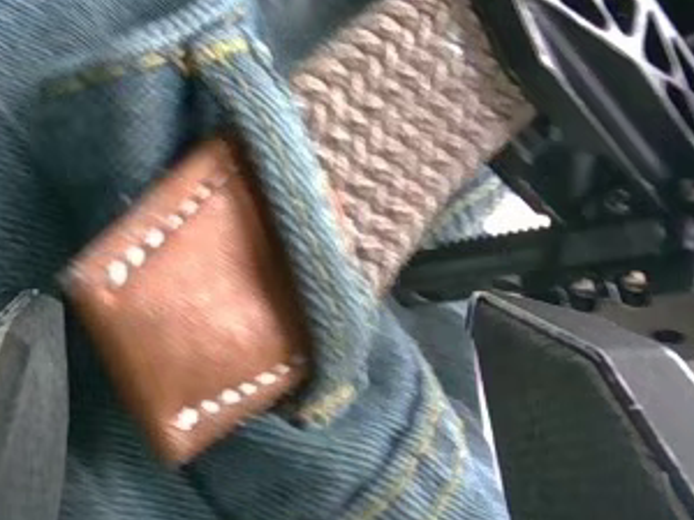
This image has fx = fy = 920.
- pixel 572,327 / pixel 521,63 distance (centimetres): 6.0
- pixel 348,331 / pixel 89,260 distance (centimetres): 3.0
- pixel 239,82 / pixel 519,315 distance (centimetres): 3.7
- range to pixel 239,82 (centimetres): 9.6
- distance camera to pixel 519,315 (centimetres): 9.3
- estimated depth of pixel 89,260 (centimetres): 9.0
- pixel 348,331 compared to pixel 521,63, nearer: pixel 348,331
